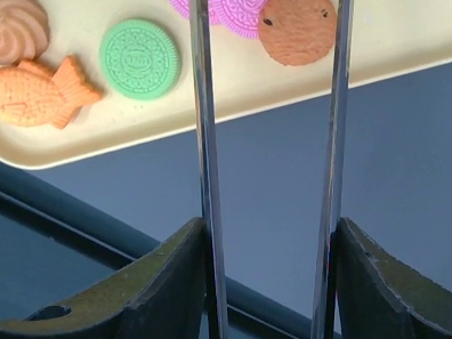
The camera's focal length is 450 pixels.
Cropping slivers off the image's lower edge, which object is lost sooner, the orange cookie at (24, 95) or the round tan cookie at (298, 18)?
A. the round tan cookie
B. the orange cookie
B
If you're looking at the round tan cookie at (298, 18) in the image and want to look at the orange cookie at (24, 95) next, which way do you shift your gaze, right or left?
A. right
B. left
B
